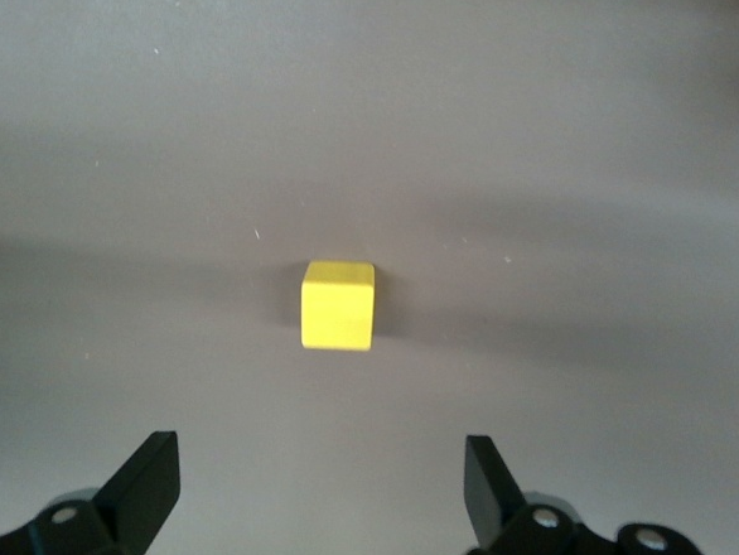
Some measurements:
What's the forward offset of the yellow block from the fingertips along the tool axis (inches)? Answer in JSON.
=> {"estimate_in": 6.8}
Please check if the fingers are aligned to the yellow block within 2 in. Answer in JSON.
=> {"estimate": true}
